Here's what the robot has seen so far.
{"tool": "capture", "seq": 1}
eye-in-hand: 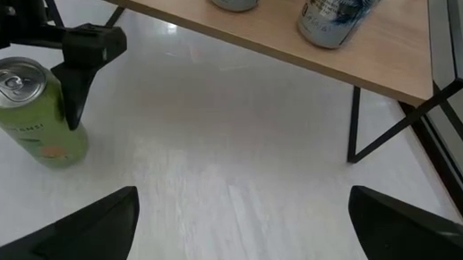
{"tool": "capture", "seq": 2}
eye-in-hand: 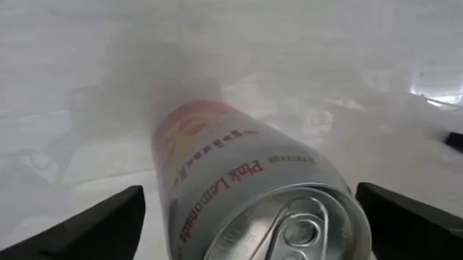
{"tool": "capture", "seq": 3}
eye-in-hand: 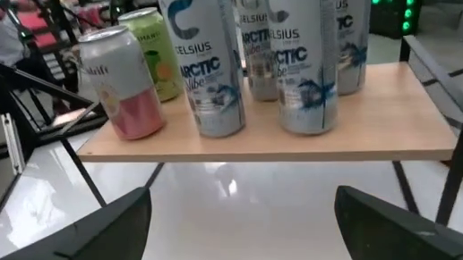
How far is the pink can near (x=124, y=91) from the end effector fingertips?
24.9 cm.
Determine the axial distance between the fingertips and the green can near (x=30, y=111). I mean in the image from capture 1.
14.2 cm.
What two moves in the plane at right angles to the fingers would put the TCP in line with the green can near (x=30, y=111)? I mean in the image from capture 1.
Left: 16.9 cm / up: 0.4 cm.
